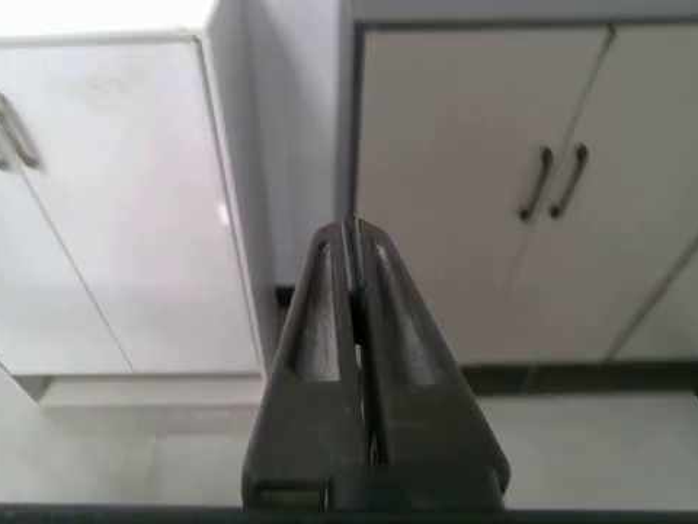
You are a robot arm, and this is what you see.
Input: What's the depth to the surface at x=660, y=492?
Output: I'd say 1.09 metres.
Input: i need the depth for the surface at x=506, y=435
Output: Estimated at 1.12 metres.
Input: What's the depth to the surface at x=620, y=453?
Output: 1.13 metres from the camera.
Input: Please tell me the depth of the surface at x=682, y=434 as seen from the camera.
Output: Somewhere near 1.17 metres.
